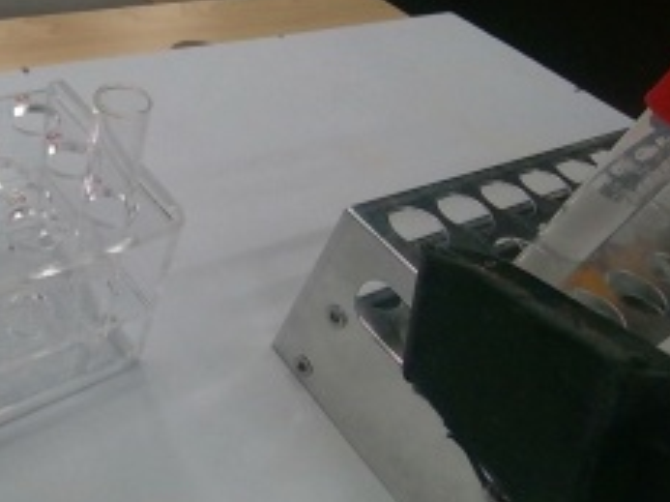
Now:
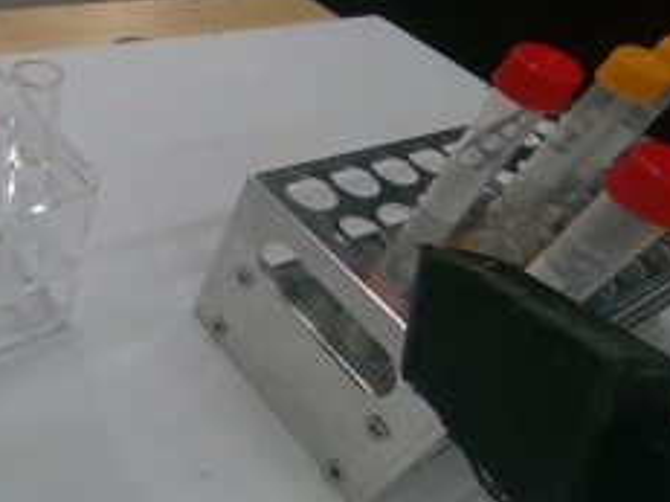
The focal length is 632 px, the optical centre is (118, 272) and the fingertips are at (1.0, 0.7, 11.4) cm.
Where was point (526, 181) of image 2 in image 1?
[660, 209]
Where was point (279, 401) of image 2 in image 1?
[374, 454]
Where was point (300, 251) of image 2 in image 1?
[401, 288]
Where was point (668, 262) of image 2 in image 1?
out of view
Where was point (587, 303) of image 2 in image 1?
out of view
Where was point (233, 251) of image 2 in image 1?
[324, 287]
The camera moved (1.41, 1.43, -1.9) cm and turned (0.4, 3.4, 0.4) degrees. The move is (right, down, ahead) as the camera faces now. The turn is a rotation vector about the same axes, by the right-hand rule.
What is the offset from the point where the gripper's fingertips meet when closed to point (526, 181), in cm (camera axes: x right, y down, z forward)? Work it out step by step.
Same point in image 1: (660, 209)
Lens distortion: small
Corrected for the turn = (660, 209) rotated by (-0.4, -3.4, -0.4) degrees = (597, 213)
Disparity in x = 597 - 526 = 71 px
Pixels from centre = 597 - 118 = 479 px
Depth = (focal length * move right - pixels from centre * move ahead) / disparity = (632 * 1.41 - 479 * (-1.9)) / 71 = (891.12 - (-910.1)) / 71 = 1801.22 / 71 = 25.4 cm
Right of the camera ≈ 16.6 cm
Down from the camera ≈ -3.7 cm
Offset = (right, down, depth) - fingertips = (16.6, -3.7, 25.4) - (1.0, 0.7, 11.4) = (15.6, -4.4, 14.0) cm
Between the fingers? no
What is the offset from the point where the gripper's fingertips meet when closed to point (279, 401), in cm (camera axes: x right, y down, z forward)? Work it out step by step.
Same point in image 1: (374, 454)
Lens distortion: small
Corrected for the turn = (374, 454) rotated by (-0.4, -3.4, -0.4) degrees = (333, 453)
Disparity in x = 333 - 279 = 54 px
Pixels from centre = 333 - 118 = 215 px
Depth = (focal length * move right - pixels from centre * move ahead) / disparity = (632 * 1.41 - 215 * (-1.9)) / 54 = (891.12 - (-408.5)) / 54 = 1299.62 / 54 = 24.1 cm
Right of the camera = (x - centre x) * depth / focal length = (279 - 118) * 24.1 / 632 = 6.1 cm
Down from the camera = (y - centre y) * depth / focal length = (401 - 272) * 24.1 / 632 = 4.9 cm
Offset = (right, down, depth) - fingertips = (6.1, 4.9, 24.1) - (1.0, 0.7, 11.4) = (5.1, 4.2, 12.7) cm
Between the fingers? no
